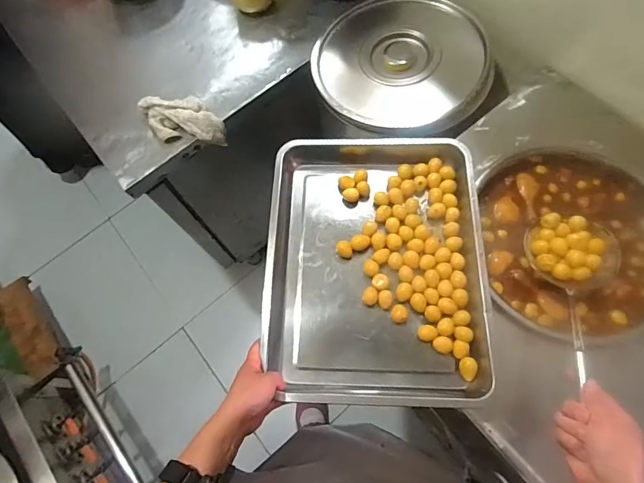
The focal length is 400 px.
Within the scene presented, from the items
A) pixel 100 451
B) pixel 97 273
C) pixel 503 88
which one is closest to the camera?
pixel 503 88

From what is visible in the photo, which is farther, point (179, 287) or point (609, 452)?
point (179, 287)

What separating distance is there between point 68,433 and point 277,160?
1.020 m

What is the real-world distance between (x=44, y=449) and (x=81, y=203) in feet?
3.283

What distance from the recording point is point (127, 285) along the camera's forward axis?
5.648ft

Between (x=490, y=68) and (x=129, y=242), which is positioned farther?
(x=129, y=242)

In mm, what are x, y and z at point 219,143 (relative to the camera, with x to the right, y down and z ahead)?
(-222, -212, 870)

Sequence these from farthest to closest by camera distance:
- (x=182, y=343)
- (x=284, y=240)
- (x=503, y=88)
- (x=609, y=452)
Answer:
(x=182, y=343)
(x=503, y=88)
(x=284, y=240)
(x=609, y=452)

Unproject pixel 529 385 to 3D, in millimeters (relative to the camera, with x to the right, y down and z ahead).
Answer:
(343, 238, 665)

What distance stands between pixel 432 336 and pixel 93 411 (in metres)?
1.064

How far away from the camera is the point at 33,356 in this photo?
4.503ft

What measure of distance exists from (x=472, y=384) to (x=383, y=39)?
658 mm

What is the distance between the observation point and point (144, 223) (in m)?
1.740

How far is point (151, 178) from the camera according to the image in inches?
33.41

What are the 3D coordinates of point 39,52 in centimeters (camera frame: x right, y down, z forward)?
(-74.8, -50.1, 106.7)

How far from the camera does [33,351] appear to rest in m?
1.374

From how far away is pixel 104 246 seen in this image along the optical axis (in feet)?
5.610

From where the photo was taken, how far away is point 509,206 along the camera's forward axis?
2.410 ft

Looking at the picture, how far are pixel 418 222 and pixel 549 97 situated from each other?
1.334 feet

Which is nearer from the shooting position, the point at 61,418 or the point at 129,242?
the point at 61,418

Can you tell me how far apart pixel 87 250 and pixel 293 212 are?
135.2 centimetres

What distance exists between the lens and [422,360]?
621 millimetres

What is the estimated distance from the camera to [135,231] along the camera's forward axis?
1740mm
